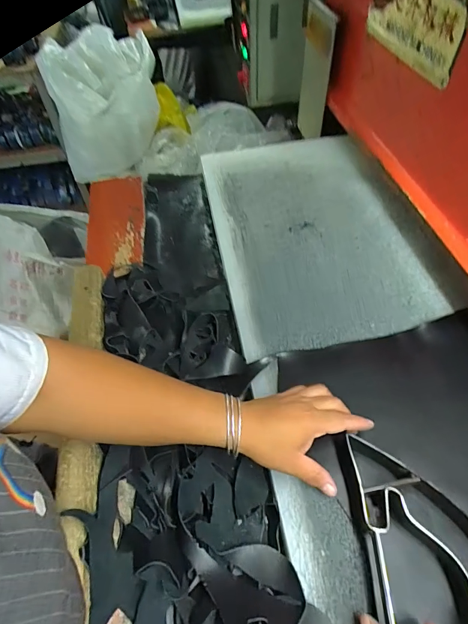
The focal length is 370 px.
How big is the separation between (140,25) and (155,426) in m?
1.20

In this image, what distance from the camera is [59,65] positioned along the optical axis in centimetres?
98.9

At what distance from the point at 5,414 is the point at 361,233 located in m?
0.57

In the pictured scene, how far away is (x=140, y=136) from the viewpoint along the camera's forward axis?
1.20 metres

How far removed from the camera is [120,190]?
729 mm

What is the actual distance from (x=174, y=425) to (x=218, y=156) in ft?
1.90

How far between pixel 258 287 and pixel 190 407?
249mm

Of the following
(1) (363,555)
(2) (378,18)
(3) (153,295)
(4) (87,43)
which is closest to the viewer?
(1) (363,555)

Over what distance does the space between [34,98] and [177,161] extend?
0.51 meters

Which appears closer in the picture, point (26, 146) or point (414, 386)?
point (414, 386)

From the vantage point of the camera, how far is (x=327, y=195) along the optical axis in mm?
708

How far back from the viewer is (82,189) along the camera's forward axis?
4.975 feet

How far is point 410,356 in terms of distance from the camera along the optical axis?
49.8 cm

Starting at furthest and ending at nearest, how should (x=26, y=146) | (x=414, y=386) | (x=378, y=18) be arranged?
(x=26, y=146) → (x=378, y=18) → (x=414, y=386)

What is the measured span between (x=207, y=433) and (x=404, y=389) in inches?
10.27

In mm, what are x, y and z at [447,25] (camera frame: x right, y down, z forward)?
(303, -405, 521)

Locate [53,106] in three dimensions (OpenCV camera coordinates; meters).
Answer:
(-0.576, -0.654, 1.170)

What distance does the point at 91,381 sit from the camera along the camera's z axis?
36.5cm

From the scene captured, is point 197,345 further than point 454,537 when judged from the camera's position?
Yes

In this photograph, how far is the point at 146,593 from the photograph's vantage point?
1.164 ft

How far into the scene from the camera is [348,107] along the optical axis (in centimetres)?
74.8

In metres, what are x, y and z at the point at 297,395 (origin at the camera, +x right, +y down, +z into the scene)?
(0.071, 0.094, 0.412)
